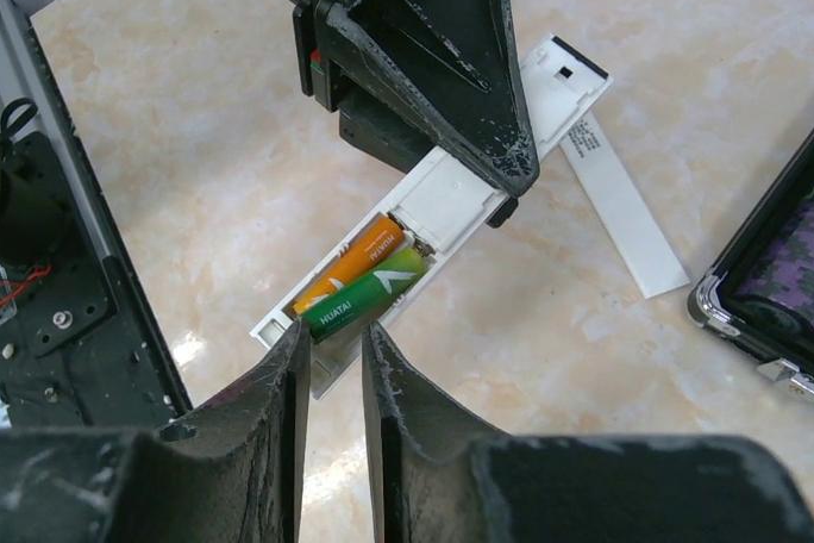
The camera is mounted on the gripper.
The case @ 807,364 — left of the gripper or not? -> No
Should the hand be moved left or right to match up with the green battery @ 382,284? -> Right
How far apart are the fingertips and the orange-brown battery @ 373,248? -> About 3.0 cm
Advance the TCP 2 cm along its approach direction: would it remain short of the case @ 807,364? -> Yes
